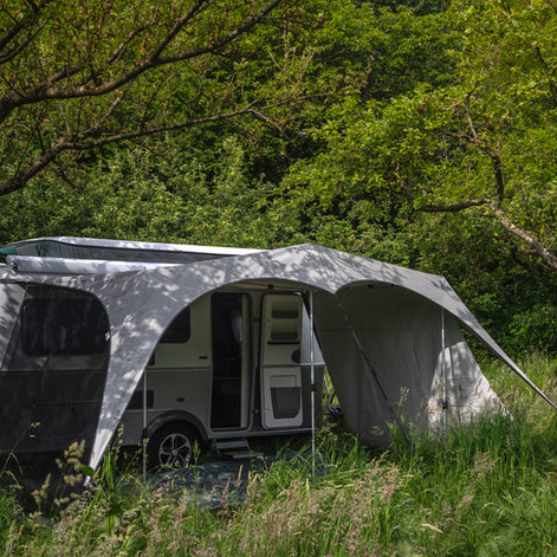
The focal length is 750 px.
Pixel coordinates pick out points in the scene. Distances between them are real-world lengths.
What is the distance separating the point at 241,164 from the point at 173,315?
40.6 feet

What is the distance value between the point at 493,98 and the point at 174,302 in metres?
5.65

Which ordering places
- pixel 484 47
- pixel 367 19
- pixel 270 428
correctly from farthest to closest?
pixel 367 19
pixel 484 47
pixel 270 428

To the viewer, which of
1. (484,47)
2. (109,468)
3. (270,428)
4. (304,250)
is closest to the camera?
(109,468)

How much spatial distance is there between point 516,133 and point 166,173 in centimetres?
789

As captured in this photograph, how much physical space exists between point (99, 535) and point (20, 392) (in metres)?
3.03

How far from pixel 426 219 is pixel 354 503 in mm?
8990

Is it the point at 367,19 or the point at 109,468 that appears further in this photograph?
the point at 367,19

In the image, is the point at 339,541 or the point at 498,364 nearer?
the point at 339,541

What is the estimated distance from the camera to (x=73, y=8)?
7.00 m

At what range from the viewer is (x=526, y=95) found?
29.0ft

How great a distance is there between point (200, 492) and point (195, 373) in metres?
2.04

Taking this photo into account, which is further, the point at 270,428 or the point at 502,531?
the point at 270,428

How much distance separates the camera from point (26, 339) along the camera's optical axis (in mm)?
6940

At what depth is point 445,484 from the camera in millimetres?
6103

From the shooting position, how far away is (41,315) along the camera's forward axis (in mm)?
7042

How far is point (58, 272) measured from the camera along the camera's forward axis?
7417 millimetres

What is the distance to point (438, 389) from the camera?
839 centimetres

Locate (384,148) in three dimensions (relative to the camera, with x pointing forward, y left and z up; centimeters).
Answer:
(932, -132, 162)

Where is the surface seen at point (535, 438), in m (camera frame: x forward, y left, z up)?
(7.48, -2.53, -1.57)

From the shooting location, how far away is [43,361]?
6916 millimetres

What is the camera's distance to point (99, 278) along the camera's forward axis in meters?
6.63

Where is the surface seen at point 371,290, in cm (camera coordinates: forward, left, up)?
(895, -111, -14)
